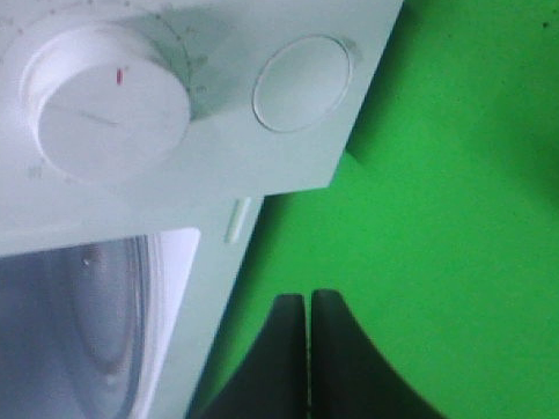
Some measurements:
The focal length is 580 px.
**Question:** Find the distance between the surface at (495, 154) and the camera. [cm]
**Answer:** ~17.3 cm

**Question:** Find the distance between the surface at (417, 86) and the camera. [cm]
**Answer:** ~19.8 cm

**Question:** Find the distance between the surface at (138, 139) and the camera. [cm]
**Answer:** ~14.0 cm

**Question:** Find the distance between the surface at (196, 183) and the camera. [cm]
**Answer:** ~17.7 cm

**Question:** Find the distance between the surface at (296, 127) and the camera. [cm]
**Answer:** ~18.0 cm

